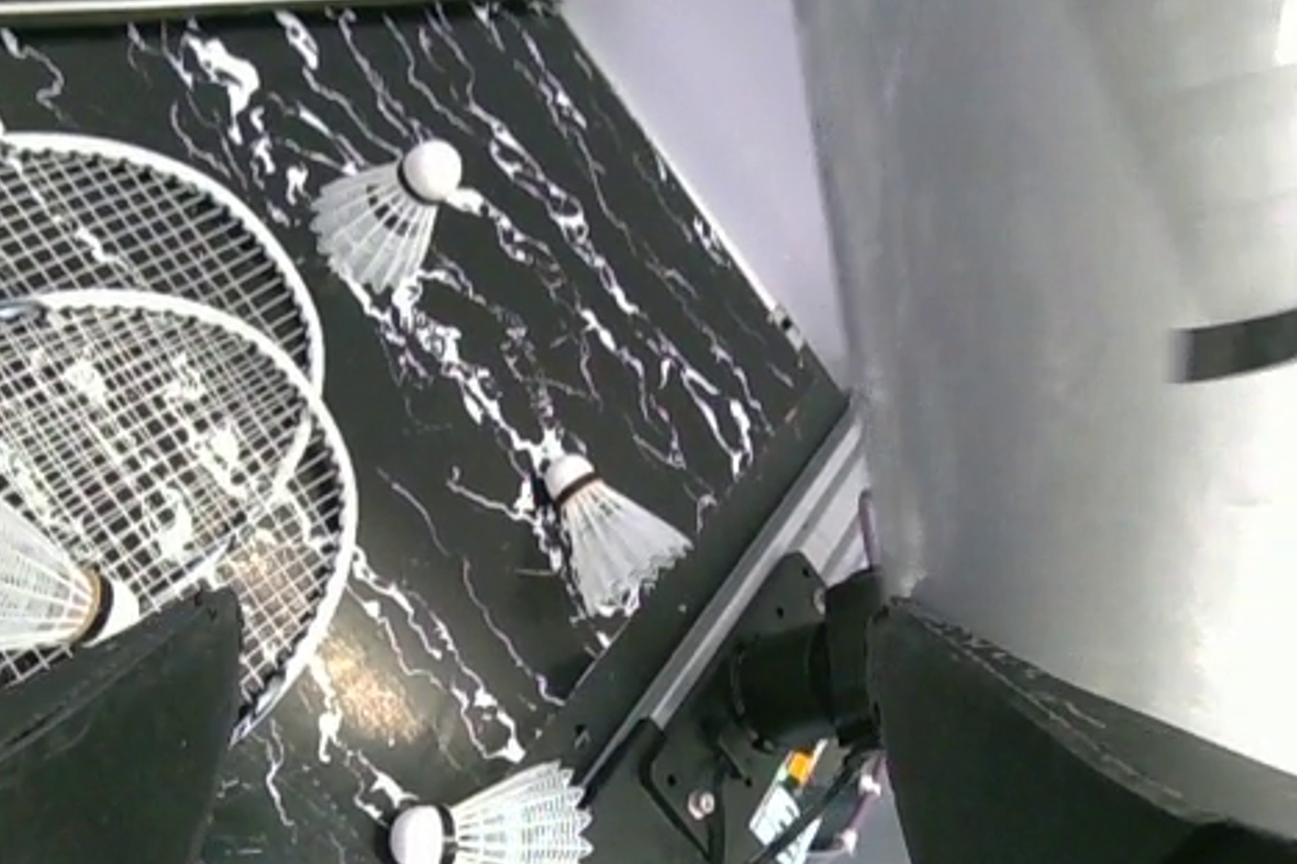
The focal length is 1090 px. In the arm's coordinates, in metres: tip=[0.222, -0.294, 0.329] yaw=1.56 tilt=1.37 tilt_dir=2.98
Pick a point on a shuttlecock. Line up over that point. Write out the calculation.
Shuttlecock: at (515, 840)
Going straight down, the gripper lands at: (12, 845)
Error right in the image ≈ 0.191 m
Error up in the image ≈ 0.016 m
Image right, in the arm's axes = (cos(yaw), sin(yaw)) = (cos(1.56), sin(1.56)) = (0.011, 1.000)
Image up, in the arm's axes = (-sin(yaw), cos(yaw)) = (-1.000, 0.011)
Move = error right × image right + error up × image up = 0.191 × (0.011, 1.000) + 0.016 × (-1.000, 0.011) = (-0.014, 0.191) m
New position = tip + move = (0.222, -0.294) + (-0.014, 0.191) = (0.208, -0.103) m
Distance to move = √((-0.014)² + 0.191²) = 0.192 m
Lined up before moving (within 0.02 m)? 0.192 ≥ 0.02, so no
